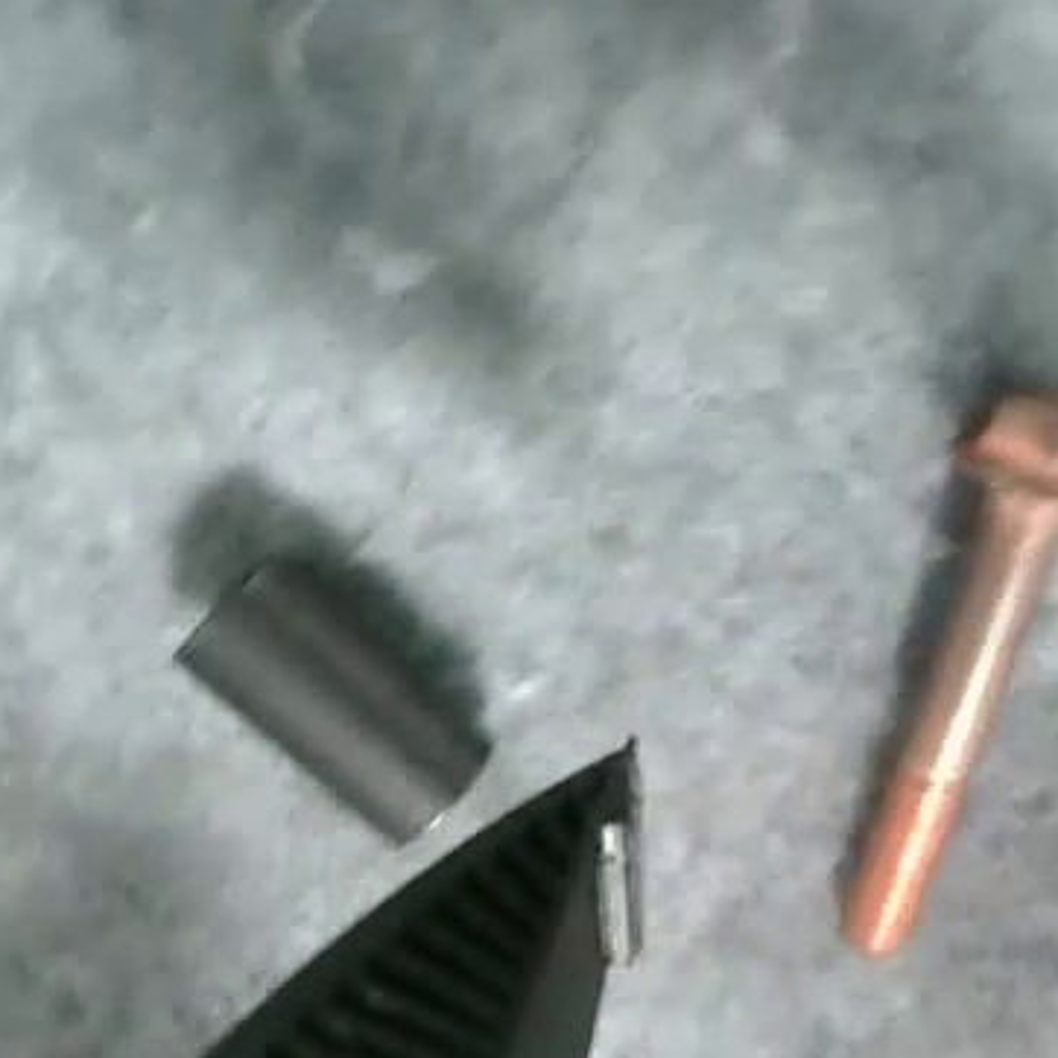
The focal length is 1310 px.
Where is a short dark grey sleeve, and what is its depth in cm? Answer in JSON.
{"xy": [328, 697], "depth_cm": 14.4}
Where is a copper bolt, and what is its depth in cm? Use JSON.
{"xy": [980, 664], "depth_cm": 15.3}
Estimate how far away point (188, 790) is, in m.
0.16
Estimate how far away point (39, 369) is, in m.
0.14
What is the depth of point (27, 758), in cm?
15.8
